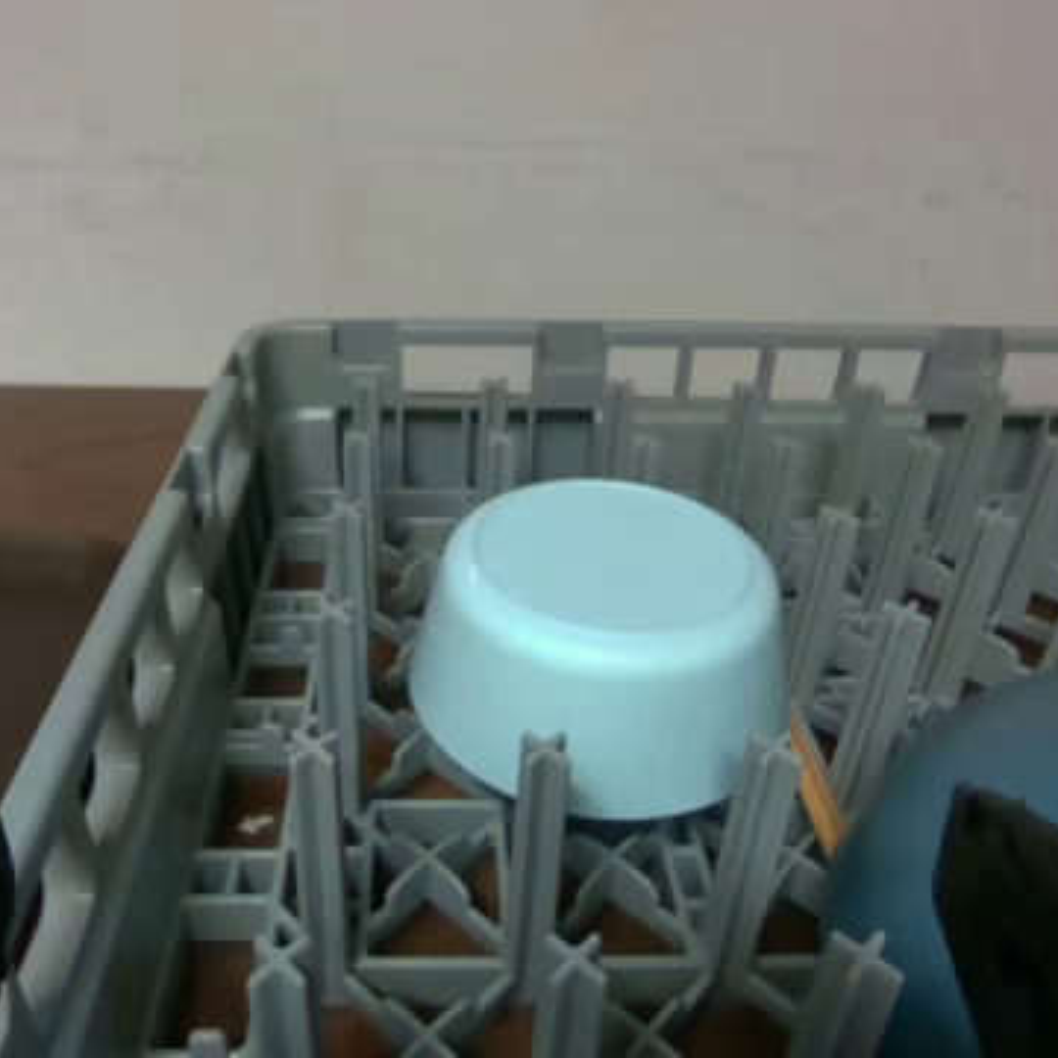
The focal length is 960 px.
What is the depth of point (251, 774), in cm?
32.0
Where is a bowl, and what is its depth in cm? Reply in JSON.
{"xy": [603, 648], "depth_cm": 24.3}
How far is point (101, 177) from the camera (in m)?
0.55
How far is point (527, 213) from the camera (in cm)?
55.9
